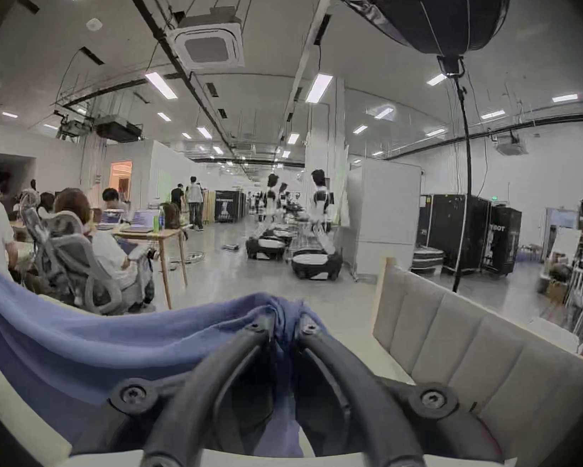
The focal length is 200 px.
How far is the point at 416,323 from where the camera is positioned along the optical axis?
62.1cm

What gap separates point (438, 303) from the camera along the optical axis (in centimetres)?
53.7

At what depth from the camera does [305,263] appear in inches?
99.41

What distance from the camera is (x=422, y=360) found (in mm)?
535

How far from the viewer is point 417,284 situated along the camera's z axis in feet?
2.21

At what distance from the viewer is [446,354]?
0.43 m

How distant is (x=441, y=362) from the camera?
0.44 metres
